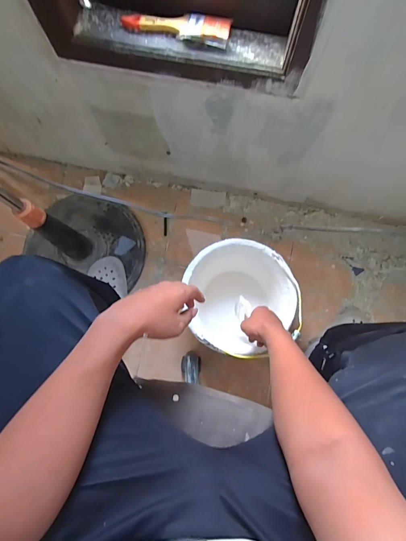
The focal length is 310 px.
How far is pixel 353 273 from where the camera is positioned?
98.6cm

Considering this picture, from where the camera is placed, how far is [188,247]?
3.393 ft

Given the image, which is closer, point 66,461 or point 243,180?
point 66,461

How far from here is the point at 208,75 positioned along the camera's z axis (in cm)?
58.2

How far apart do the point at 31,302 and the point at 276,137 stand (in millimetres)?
604

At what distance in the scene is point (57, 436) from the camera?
317mm

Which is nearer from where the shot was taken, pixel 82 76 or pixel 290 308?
pixel 82 76

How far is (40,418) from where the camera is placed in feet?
1.049

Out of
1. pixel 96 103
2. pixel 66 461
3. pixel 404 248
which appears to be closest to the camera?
pixel 66 461

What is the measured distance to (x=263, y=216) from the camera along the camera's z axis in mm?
1022

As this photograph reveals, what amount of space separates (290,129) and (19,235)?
90.2cm

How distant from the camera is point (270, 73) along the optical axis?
55.3 centimetres

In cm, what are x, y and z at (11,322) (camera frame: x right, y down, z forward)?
(-25.4, 6.8, 41.3)

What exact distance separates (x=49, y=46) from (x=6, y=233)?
24.81 inches

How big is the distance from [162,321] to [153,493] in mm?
194

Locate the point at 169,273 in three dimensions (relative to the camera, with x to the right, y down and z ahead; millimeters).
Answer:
(-109, 11, 1015)

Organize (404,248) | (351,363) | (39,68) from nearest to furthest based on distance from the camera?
(351,363)
(39,68)
(404,248)

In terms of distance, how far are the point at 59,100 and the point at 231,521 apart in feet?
2.865

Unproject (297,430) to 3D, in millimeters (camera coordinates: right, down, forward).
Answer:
(110, 187, 364)

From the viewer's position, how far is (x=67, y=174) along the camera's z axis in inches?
41.66

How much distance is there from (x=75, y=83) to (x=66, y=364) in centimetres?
61.7

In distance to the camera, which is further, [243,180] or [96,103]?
[243,180]

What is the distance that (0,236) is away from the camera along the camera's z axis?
3.312ft
